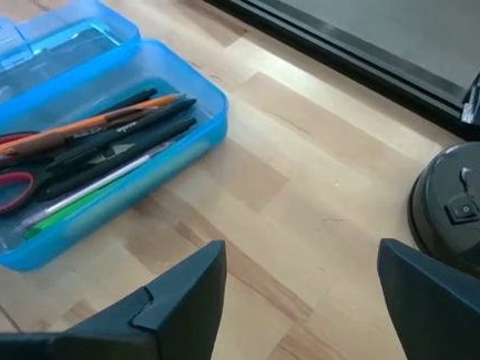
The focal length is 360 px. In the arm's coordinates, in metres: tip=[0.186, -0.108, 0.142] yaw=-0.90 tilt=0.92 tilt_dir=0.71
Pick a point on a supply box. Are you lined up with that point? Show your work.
Supply box: at (69, 144)
Going straight down, the gripper lands at: (301, 349)
Error right in the image ≈ -0.194 m
Error up in the image ≈ 0.158 m
Image right, in the arm's axes = (cos(yaw), sin(yaw)) = (cos(-0.90), sin(-0.90)) = (0.622, -0.783)
Image up, in the arm's axes = (-sin(yaw), cos(yaw)) = (0.783, 0.622)
Move = error right × image right + error up × image up = -0.194 × (0.622, -0.783) + 0.158 × (0.783, 0.622) = (0.003, 0.250) m
Goal = tip + move = (0.186, -0.108) + (0.003, 0.250) = (0.189, 0.142) m
Distance to move = √(0.003² + 0.250²) = 0.250 m
Lined up (within 0.02 m)? 0.250 ≥ 0.02, so no
